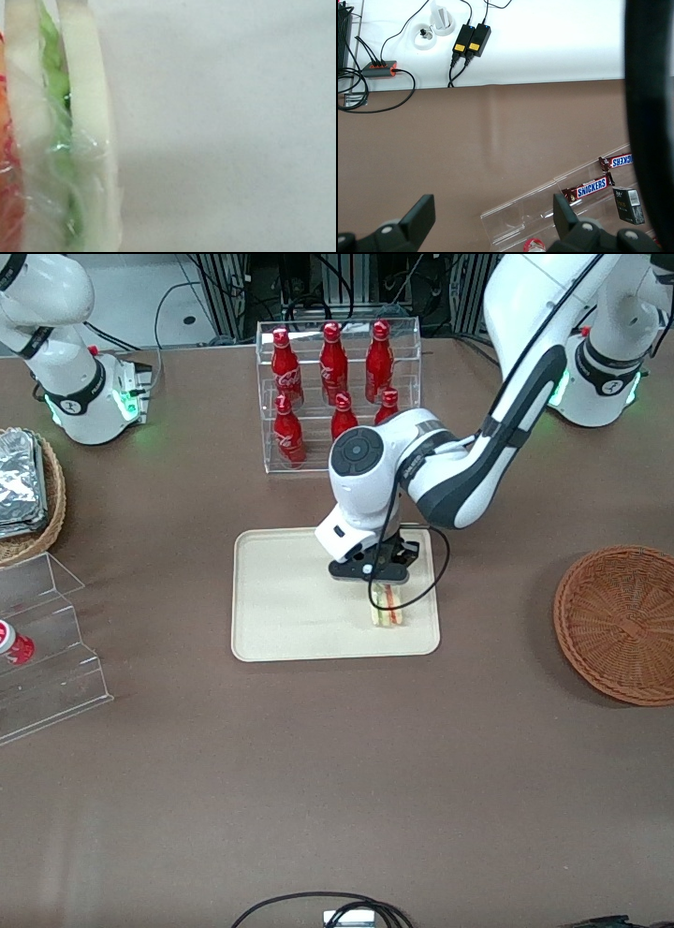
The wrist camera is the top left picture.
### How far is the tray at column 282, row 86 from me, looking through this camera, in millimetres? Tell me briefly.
Maybe 202 mm.

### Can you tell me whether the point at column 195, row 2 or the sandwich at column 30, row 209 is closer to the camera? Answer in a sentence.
The closer one is the sandwich at column 30, row 209.

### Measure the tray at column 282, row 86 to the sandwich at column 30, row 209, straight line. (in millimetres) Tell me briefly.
approx 123 mm

